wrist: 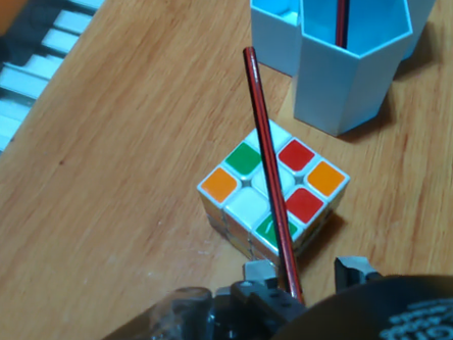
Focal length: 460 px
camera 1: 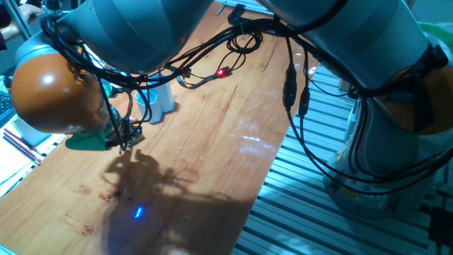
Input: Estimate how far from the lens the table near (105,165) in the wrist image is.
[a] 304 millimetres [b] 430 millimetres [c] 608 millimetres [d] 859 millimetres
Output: [a] 304 millimetres
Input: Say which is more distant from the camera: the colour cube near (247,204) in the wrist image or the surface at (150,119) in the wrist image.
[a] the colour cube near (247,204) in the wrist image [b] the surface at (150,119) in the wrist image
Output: [b] the surface at (150,119) in the wrist image
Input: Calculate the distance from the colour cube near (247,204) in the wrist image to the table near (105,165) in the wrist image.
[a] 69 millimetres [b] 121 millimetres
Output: [b] 121 millimetres
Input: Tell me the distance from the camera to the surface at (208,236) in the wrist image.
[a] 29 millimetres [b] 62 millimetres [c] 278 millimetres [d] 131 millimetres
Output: [c] 278 millimetres
